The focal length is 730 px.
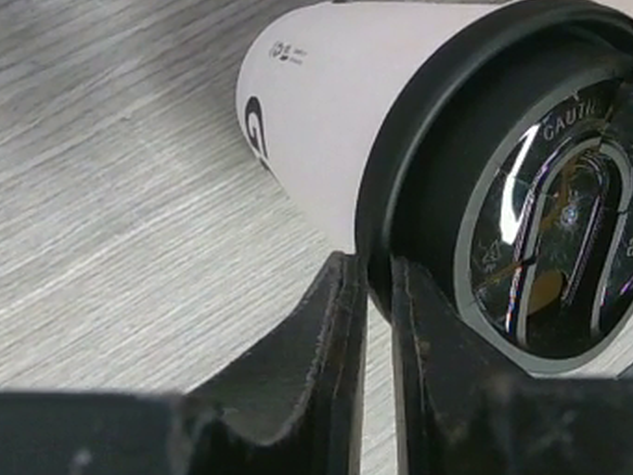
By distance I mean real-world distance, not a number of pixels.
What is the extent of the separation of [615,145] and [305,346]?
9.4 cm

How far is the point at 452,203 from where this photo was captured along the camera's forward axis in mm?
135

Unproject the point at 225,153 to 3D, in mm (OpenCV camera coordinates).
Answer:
(-30, -28, 244)

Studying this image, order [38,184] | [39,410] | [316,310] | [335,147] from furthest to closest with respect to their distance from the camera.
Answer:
1. [38,184]
2. [335,147]
3. [316,310]
4. [39,410]

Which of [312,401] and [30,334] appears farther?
[30,334]

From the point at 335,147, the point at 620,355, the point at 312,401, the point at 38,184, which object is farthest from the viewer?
the point at 620,355

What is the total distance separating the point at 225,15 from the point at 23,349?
121 mm

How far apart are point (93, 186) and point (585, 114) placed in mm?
149

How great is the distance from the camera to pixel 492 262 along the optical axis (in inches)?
5.84

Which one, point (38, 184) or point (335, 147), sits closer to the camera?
point (335, 147)

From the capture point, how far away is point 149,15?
0.217m

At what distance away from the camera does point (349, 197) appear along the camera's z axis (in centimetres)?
15.8

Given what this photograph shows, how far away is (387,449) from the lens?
1.097ft

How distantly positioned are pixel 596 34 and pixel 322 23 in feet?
0.281

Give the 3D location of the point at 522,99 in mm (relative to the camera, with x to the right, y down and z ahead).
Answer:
(39, -26, 134)

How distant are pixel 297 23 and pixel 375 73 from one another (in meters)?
0.065

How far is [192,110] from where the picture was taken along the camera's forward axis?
9.19 inches

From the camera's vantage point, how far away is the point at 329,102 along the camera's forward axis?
6.80 inches

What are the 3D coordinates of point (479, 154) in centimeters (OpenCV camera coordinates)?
(3.0, -1.5, 13.3)

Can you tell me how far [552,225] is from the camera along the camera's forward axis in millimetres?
155

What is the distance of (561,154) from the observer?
146 millimetres

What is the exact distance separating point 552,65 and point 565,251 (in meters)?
0.045

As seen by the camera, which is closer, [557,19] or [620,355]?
[557,19]
